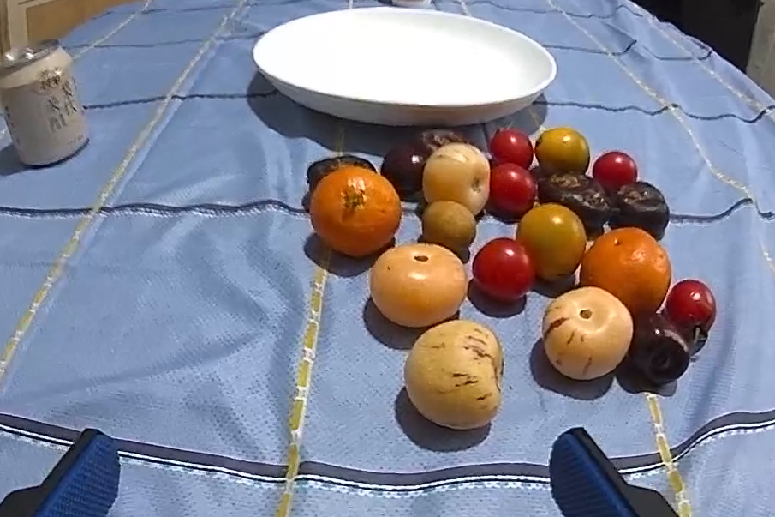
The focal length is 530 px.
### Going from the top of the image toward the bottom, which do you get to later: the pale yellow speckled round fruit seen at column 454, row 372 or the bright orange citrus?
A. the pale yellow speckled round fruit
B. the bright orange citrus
A

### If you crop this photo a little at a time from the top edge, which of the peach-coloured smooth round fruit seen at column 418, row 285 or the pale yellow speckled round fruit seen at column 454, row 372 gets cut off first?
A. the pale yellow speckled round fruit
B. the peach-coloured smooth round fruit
B

